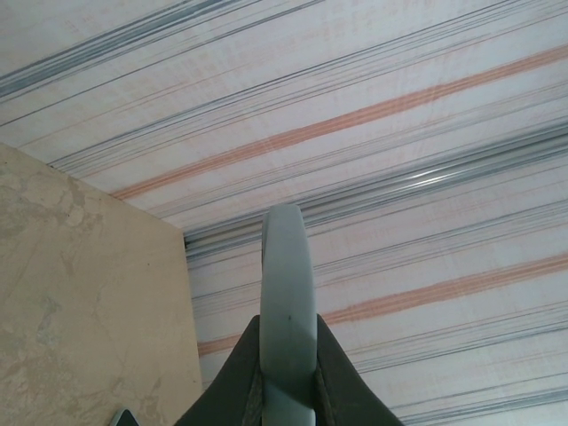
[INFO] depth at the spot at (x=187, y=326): 726 mm
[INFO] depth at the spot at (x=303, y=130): 547 mm
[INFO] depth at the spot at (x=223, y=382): 65 mm
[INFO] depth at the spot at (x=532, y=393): 645 mm
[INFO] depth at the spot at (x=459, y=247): 747 mm
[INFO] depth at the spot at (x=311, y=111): 504 mm
